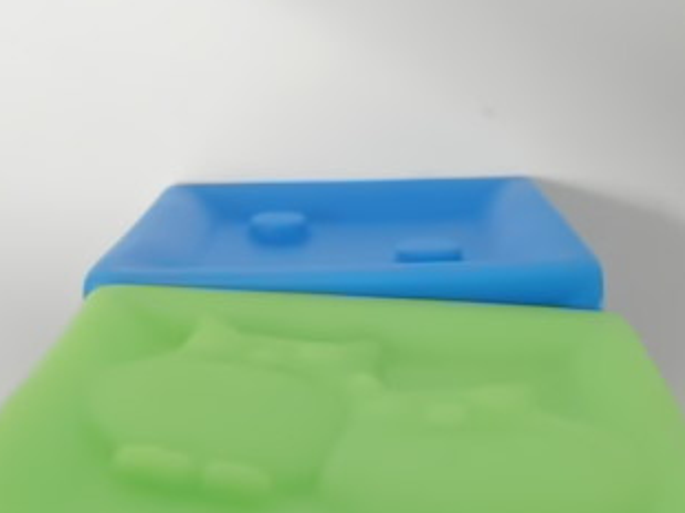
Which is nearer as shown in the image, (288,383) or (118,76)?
(288,383)

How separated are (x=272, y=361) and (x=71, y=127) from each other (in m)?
0.079

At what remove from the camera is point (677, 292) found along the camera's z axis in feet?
0.549

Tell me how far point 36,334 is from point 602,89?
9.2 centimetres

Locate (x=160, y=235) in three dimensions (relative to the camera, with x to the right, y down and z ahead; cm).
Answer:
(-2.2, -0.2, 13.3)

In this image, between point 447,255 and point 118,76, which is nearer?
point 447,255

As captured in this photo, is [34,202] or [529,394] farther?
[34,202]

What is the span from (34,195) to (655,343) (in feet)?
0.313

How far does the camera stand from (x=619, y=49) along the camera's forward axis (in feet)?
0.522

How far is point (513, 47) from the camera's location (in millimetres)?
160

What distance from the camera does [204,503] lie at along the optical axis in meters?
0.079

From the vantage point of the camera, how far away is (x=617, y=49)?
0.522ft

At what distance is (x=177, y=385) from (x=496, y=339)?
3.1 cm

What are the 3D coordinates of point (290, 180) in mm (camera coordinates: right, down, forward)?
(-8, -11, 165)

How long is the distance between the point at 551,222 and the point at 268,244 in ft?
0.111

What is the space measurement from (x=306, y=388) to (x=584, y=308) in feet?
0.117

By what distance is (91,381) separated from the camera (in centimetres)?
9.3

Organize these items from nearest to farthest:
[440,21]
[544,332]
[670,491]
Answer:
[670,491]
[544,332]
[440,21]

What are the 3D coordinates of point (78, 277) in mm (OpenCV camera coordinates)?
(-40, 3, 169)

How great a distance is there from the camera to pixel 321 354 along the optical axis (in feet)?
0.325

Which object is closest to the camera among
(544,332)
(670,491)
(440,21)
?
(670,491)

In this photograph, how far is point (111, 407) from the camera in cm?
8.8

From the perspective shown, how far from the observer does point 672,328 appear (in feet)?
0.553
